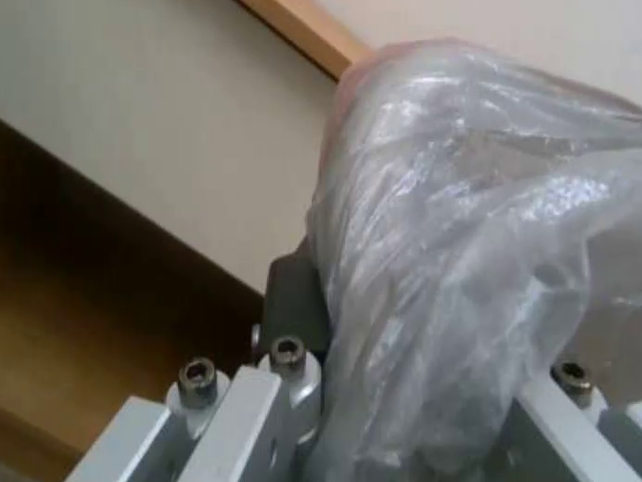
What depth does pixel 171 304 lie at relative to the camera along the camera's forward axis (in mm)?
663

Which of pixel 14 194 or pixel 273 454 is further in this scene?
pixel 14 194

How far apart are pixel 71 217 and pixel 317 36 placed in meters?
0.517

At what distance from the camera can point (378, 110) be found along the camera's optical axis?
0.115m

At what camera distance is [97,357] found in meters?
0.528

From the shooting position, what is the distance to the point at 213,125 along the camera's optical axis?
0.336m

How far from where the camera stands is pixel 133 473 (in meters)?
0.078

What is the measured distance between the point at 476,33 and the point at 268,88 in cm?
43.0

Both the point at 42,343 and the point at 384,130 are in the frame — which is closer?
the point at 384,130

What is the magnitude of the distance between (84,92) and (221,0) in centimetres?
11.4

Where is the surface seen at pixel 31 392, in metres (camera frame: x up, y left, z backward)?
(-0.116, 0.296, -0.456)

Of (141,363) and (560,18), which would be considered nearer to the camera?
(141,363)

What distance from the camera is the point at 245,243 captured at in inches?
14.47

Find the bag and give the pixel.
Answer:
[469, 231]

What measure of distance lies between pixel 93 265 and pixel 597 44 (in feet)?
2.469

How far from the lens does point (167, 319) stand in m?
0.637

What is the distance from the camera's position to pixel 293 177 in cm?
35.1

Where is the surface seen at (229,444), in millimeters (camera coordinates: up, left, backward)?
(-26, 16, -78)
